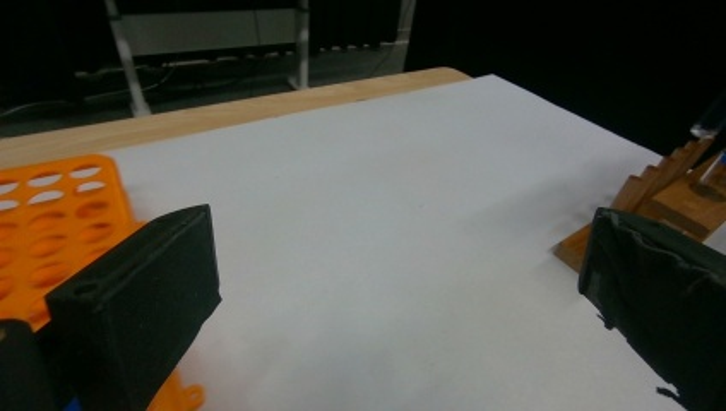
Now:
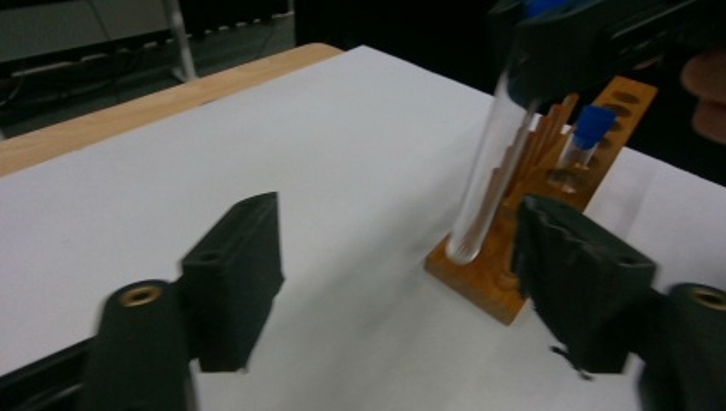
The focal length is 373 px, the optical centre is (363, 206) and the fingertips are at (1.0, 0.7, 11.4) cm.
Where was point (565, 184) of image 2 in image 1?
[706, 196]
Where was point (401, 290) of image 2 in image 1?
[529, 271]
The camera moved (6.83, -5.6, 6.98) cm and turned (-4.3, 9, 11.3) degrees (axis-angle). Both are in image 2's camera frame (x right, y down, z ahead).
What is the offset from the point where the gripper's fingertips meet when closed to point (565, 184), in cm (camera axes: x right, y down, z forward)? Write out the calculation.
In image 1: (706, 196)
Lens distortion: small
Corrected for the turn = (706, 196) rotated by (4.3, -9, -11.3) degrees = (604, 116)
Shift in y = 116 - 184 = -68 px
Pixels from centre = 116 - 206 = -90 px
Depth = (focal length × move down - pixels from centre × move ahead) / shift = (373 × (-5.6) - (-90) × 6.98) / (-68) = (-2088.8 - (-628.2)) / (-68) = -1460.6 / (-68) = 21.5 cm
Right of the camera ≈ 11.8 cm
Down from the camera ≈ -1.3 cm
From the fingertips = (right, down, depth) - fingertips = (11.8, -1.3, 21.5) - (1.0, 0.7, 11.4) = (10.8, -2.0, 10.1) cm
Is that point where the fingertips would close? no
